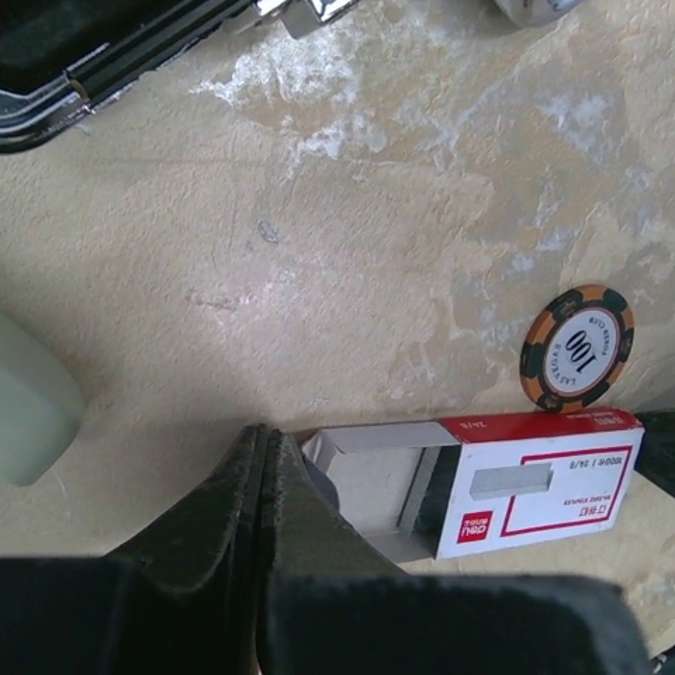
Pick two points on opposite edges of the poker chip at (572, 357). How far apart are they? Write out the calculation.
True span ≈ 3.9 cm
Opposite edges: (546, 410), (607, 288)
Apparent span = √((607 − 546)² + (410 − 288)²) = 136 px
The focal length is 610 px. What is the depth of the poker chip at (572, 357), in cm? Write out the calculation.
Depth = focal length × true span ÷ apparent span = 610 × 3.9 ÷ 136 = 17.5 cm
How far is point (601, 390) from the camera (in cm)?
18.6
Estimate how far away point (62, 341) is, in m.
0.126
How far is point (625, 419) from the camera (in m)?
0.185
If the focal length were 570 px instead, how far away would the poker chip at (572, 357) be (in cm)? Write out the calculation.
Depth = focal length × true span ÷ apparent span = 570 × 3.9 ÷ 136 = 16.3 cm
